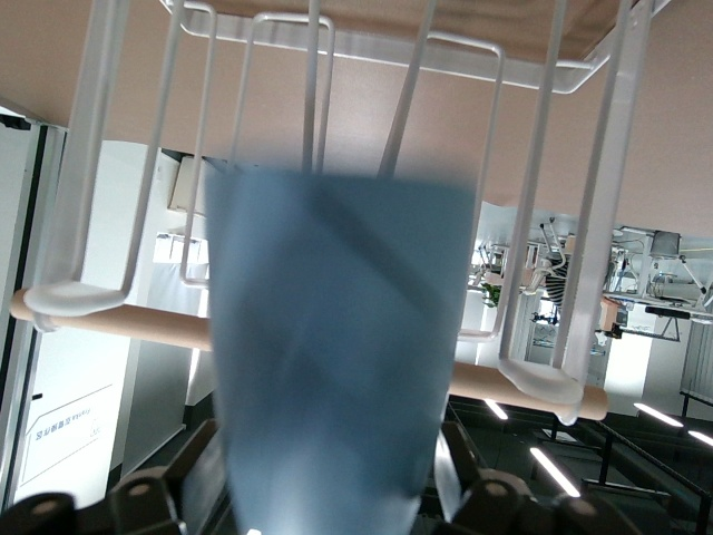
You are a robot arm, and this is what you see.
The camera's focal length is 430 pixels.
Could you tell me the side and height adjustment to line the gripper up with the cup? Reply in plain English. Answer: Translate 0.5 cm to the right and 5.2 cm up.
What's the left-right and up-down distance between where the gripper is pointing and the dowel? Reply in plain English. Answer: Shift it 8.2 cm to the left and 4.0 cm up.
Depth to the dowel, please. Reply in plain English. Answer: It's roughly 17.5 cm from the lens.
